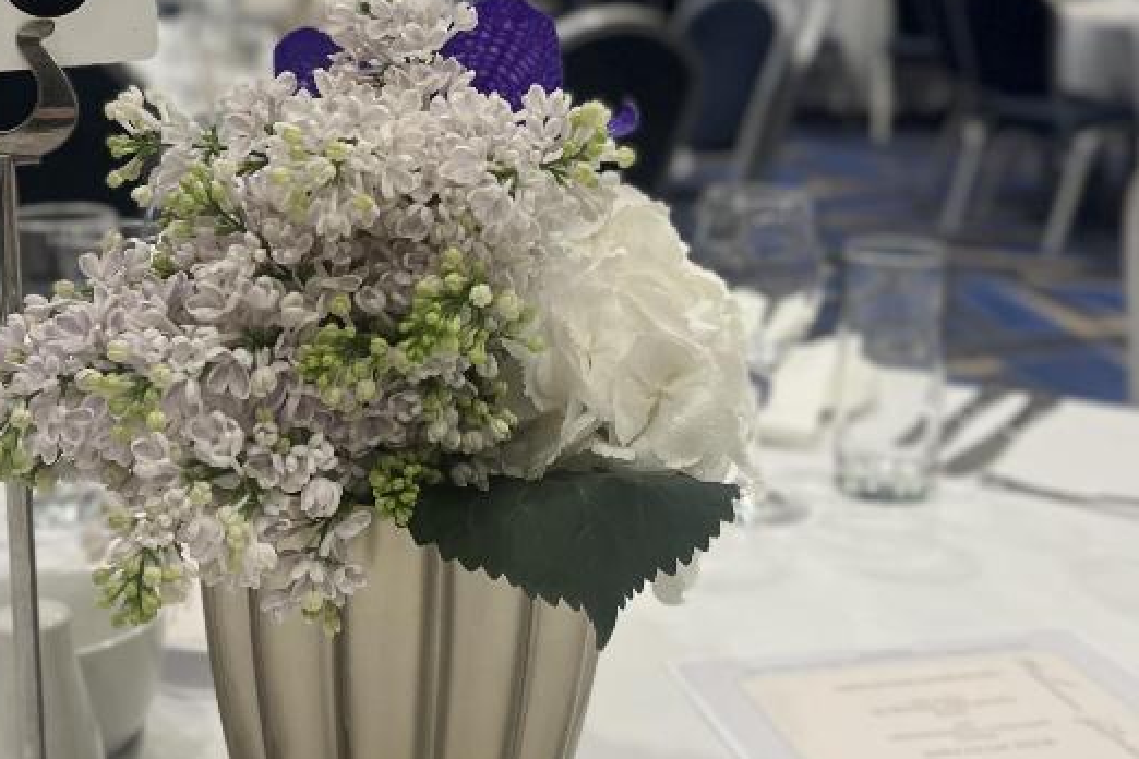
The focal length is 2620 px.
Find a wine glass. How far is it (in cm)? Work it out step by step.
Position in the image: (764, 280)
Opposite edges: (756, 184), (790, 520)
Size in pixels = √((790 − 756)² + (520 − 184)²) = 338 px
Real size ≈ 16.2 cm
Depth = focal length × real size ÷ size in pixels = 2620 × 16.2 ÷ 338 = 125.6 cm
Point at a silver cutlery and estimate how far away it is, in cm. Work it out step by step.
Position in the image: (1000, 437)
Opposite edges: (945, 474), (1057, 395)
Size in pixels = √((1057 − 945)² + (474 − 395)²) = 137 px
Real size ≈ 6.8 cm
Depth = focal length × real size ÷ size in pixels = 2620 × 6.8 ÷ 137 = 130.0 cm
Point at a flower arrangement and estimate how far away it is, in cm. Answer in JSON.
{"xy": [376, 330], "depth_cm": 77.5}
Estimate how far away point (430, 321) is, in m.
0.754
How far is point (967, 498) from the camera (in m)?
1.230
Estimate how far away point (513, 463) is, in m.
0.797
